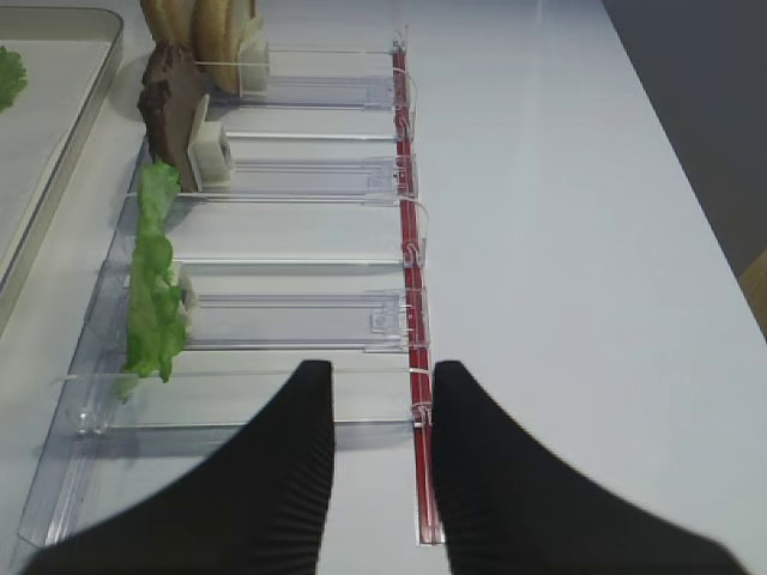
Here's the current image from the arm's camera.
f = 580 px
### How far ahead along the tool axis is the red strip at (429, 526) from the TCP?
About 10.5 centimetres.

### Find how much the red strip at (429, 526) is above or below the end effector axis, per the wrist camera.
Down: 14.4 centimetres.

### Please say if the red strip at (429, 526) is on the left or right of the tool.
Right.

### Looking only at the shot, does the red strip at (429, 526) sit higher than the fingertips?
No.

